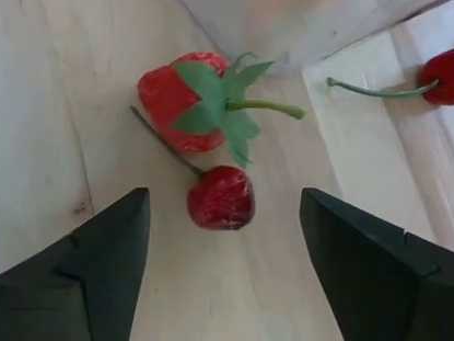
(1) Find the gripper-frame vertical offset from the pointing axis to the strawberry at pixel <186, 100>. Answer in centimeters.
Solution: Move 3.1 cm up.
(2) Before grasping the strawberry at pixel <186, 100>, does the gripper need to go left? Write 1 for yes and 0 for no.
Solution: 1
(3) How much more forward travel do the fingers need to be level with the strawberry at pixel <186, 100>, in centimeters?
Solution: 0.6 cm forward.
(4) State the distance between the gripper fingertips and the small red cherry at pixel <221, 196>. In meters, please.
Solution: That's about 0.005 m.
